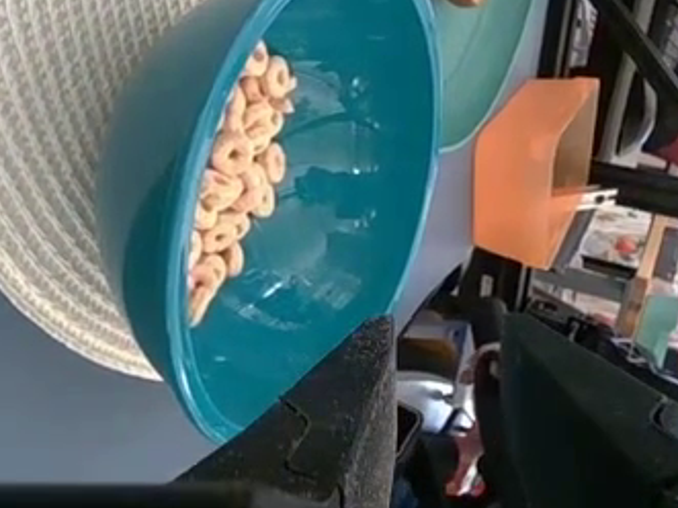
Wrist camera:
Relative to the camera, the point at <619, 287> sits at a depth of 248.3 cm.
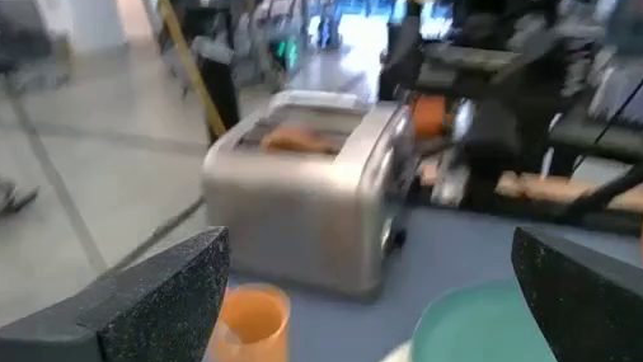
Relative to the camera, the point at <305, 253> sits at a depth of 52.4 cm.
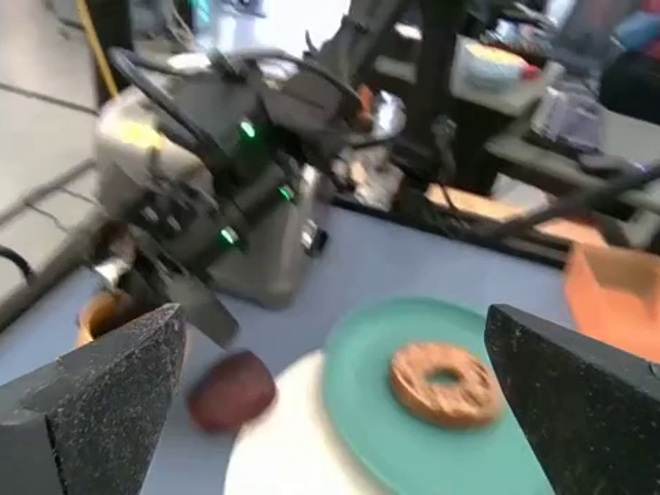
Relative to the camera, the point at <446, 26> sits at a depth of 51.7 cm.
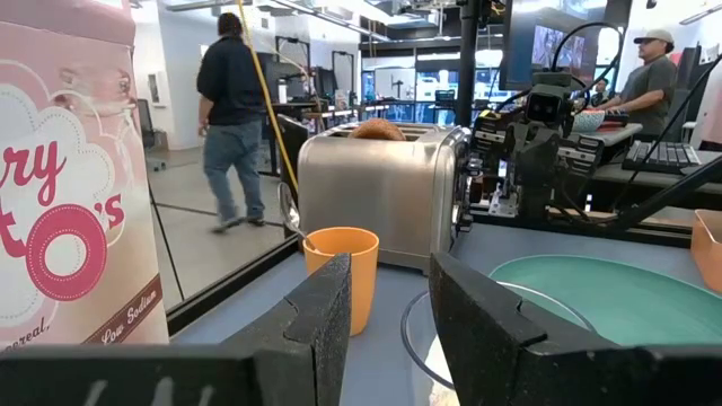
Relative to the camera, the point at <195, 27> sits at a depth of 497.3 cm.
